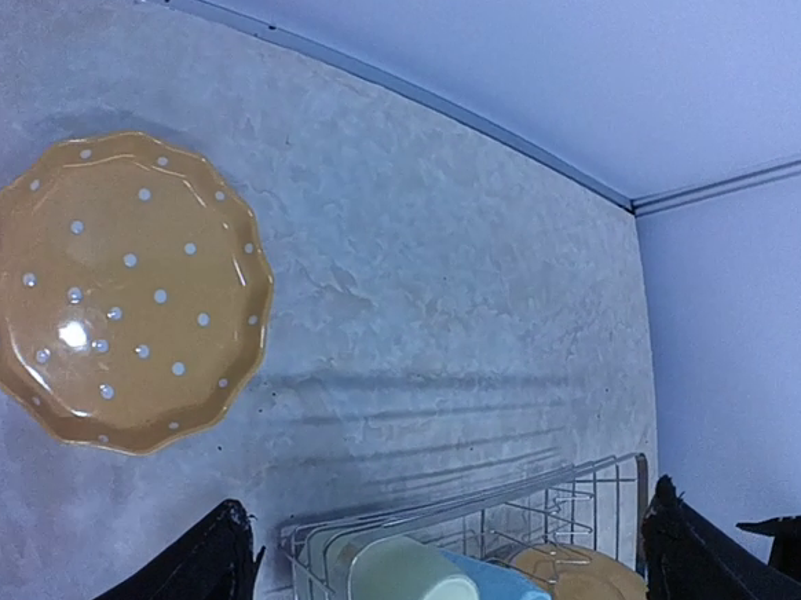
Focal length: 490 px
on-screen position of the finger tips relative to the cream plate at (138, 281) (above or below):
Below
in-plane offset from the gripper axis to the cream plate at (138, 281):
Left: 184 millimetres; down: 23 millimetres
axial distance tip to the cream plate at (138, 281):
171 millimetres
